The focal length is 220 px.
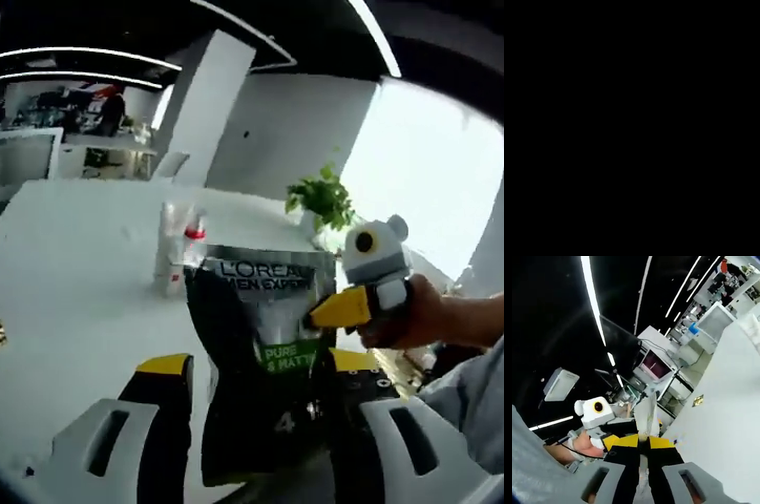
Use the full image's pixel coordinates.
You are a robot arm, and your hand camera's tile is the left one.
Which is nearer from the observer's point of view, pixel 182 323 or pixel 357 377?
pixel 357 377

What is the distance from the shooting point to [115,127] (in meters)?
2.923

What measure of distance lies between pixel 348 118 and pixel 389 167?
84.4 cm

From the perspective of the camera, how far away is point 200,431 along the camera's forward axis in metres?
0.209

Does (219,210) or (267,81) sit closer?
(219,210)

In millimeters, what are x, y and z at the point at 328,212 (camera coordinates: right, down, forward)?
(388, -202, 1083)

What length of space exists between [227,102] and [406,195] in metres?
2.560

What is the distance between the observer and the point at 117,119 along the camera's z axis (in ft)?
9.602

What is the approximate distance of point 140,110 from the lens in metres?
4.350

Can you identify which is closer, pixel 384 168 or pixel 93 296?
pixel 93 296

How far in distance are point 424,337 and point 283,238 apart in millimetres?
792

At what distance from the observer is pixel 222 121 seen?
8.841 ft

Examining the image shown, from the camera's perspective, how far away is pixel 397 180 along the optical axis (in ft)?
6.652

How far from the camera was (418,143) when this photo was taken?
5.799 feet

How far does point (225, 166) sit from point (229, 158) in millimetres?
166

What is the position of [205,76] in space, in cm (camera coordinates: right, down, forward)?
(-62.2, -221.6, 214.9)

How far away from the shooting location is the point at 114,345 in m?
0.266
